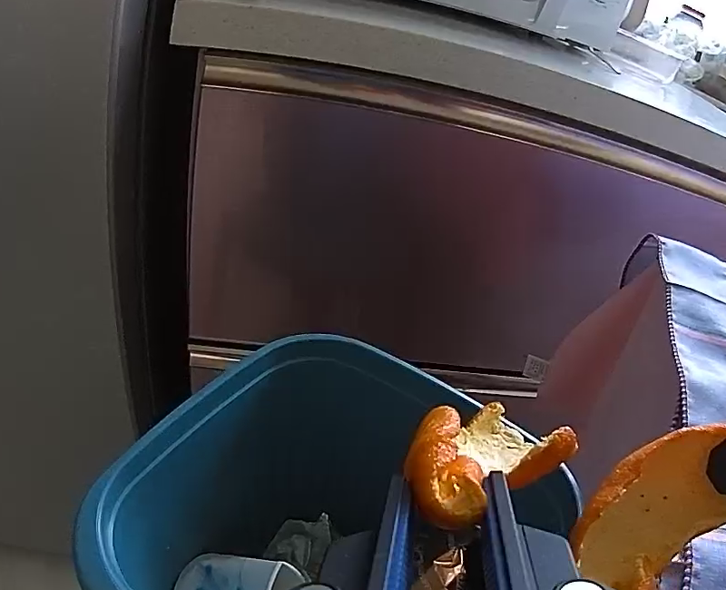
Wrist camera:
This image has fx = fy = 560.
The surface at (492,349) has a depth from the camera of 65.5 centimetres.
Comparing the surface at (719,302) with the surface at (35,374), the object at greater depth is the surface at (35,374).
The distance from the camera to the surface at (137,44) comes out to 39.6 centimetres.
The camera sees the surface at (683,351) at a depth of 27.3 centimetres.
Looking through the camera, the surface at (53,50) is about 33.8 centimetres away.
From the viewpoint of this photo, the surface at (340,105) is 48.0 centimetres away.
As the crow flies, the surface at (492,349) to the surface at (35,374) is 52.1 centimetres.
